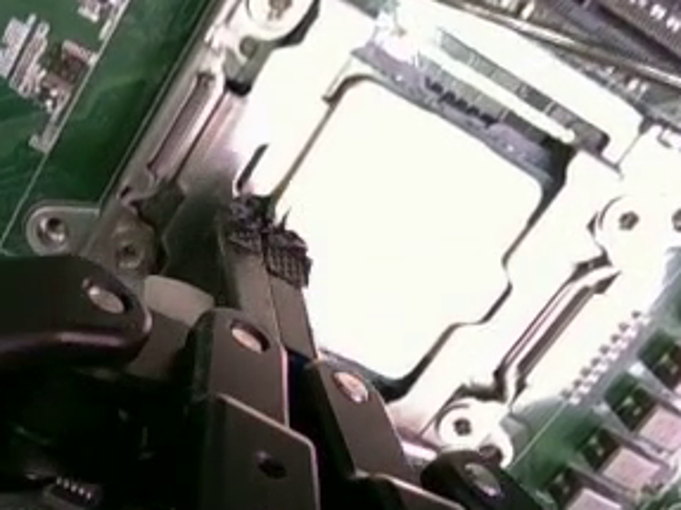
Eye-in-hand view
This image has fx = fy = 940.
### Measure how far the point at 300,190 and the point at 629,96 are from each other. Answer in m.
about 0.056 meters

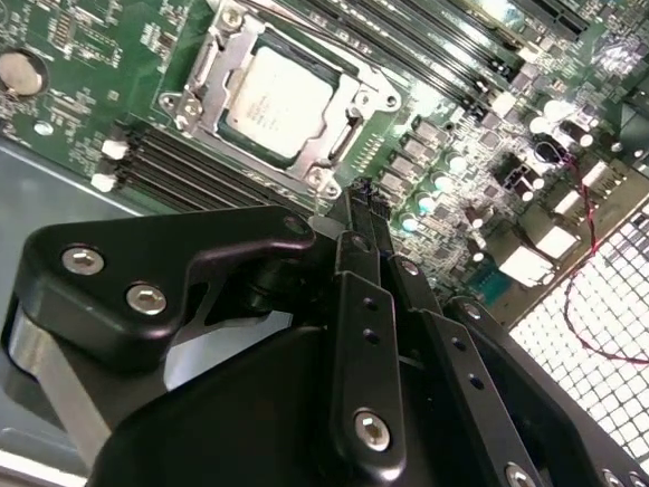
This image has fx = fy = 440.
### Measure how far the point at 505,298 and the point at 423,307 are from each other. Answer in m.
about 0.163 meters

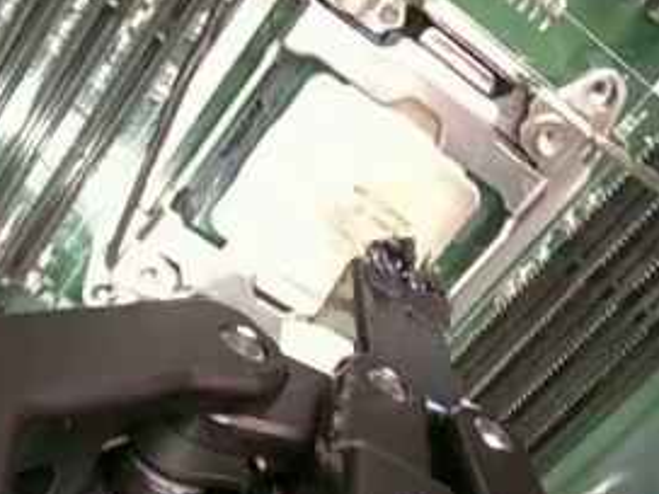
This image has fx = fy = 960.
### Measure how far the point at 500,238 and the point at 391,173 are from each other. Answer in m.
about 0.028 meters

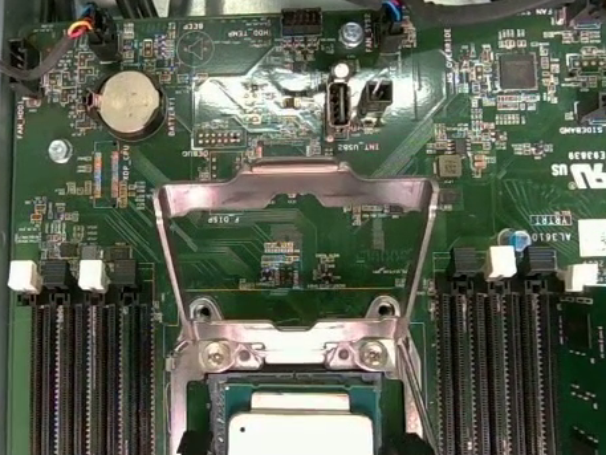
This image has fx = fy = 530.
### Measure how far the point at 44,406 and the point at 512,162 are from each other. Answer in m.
about 0.163 meters

